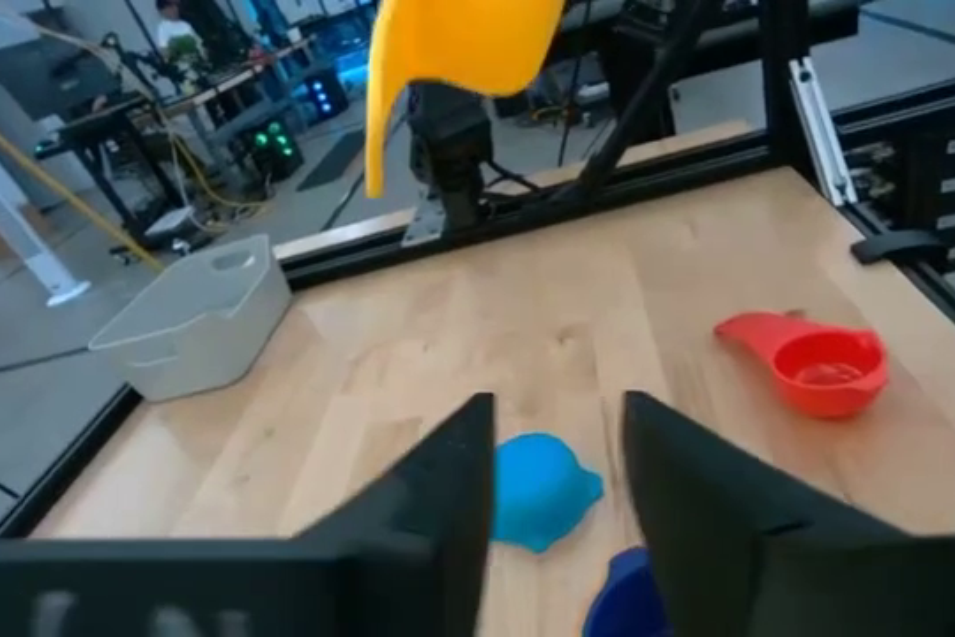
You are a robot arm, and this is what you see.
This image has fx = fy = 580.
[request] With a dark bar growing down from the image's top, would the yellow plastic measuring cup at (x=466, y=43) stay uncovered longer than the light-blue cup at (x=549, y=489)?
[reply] No.
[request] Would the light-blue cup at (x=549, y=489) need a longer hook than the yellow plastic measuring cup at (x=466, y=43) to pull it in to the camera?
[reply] Yes.
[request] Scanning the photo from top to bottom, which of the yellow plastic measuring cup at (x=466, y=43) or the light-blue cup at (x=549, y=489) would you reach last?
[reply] The light-blue cup.
